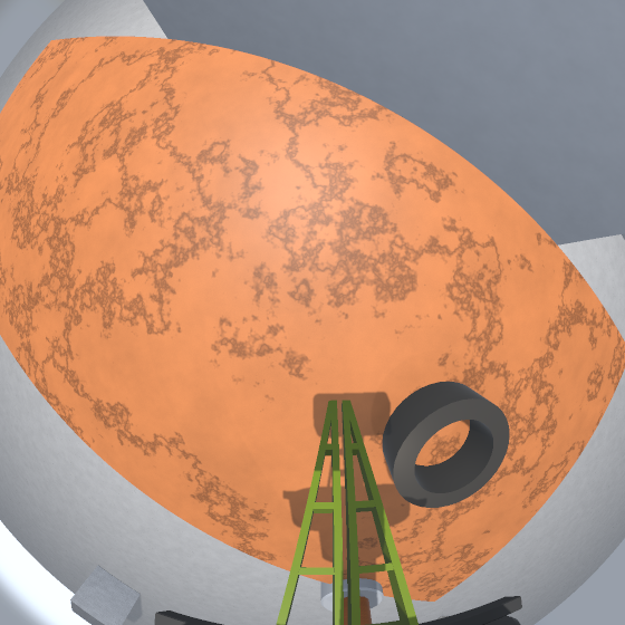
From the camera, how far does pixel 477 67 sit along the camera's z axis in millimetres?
277

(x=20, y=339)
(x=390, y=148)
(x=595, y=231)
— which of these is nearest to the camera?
(x=390, y=148)

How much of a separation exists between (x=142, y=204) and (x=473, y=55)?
518 mm

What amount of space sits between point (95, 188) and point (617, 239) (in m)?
1.97

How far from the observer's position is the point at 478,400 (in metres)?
0.19

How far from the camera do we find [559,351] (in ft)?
0.76

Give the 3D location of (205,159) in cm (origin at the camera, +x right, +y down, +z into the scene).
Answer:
(-10.2, -14.7, 23.0)

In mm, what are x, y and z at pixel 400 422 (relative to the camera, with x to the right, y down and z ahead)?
(74, 92, 217)

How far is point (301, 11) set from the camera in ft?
1.06

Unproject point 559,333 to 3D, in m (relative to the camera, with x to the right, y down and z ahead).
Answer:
(0.277, 0.023, 0.230)

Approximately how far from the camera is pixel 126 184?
9.19 inches

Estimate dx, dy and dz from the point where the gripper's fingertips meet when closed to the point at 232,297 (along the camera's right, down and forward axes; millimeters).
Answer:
(-82, -55, 113)

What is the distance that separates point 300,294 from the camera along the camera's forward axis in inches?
9.29

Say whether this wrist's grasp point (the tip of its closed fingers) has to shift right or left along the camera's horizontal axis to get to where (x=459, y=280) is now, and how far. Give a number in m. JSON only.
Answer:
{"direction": "right", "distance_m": 0.121}

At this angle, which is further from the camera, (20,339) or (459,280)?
(20,339)

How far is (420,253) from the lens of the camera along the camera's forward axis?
231mm

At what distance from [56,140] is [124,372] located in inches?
14.07

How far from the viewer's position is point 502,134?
0.38m

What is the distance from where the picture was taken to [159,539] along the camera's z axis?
100.6 cm

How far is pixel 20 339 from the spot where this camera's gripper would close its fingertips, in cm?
45.7

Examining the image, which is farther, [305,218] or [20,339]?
[20,339]

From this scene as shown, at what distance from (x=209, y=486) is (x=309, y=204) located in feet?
1.00

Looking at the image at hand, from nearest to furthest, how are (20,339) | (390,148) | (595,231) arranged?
(390,148) < (20,339) < (595,231)

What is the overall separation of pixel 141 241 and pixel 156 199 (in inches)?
1.76

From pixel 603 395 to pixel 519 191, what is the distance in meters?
0.48
